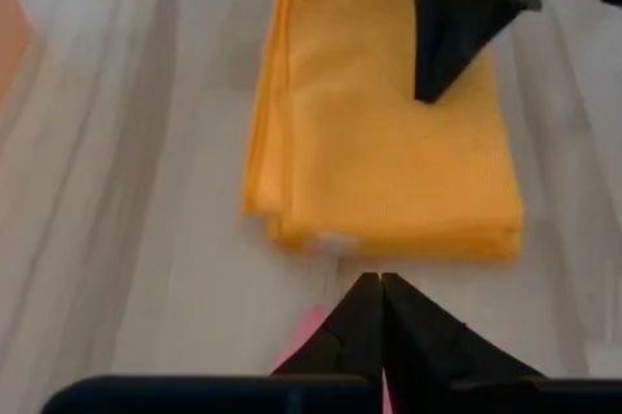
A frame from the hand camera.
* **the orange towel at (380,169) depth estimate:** 23 cm
